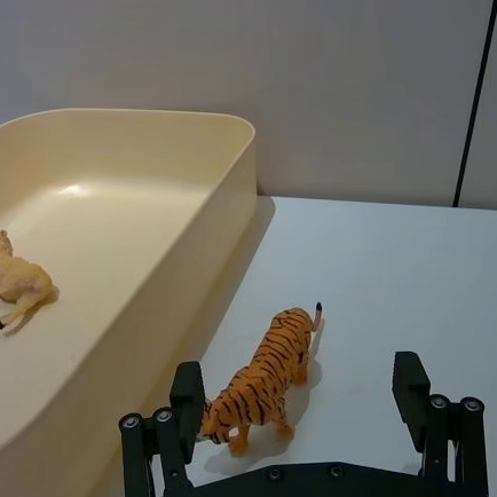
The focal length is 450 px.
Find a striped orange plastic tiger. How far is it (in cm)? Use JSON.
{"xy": [263, 376], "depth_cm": 21.1}
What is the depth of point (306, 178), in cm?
43.1
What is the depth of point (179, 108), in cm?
40.8
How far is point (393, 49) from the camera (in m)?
0.34
